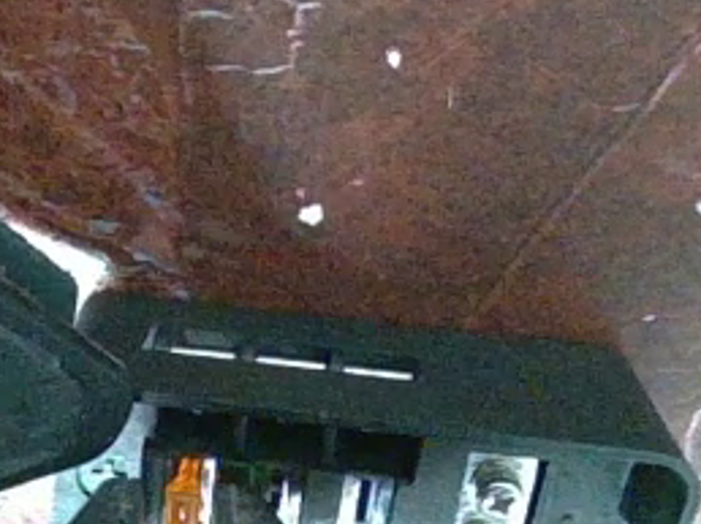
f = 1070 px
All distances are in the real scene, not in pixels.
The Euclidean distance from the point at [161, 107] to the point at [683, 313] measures 82 mm.
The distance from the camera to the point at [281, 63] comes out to 151 mm.
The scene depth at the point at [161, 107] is 153 mm.
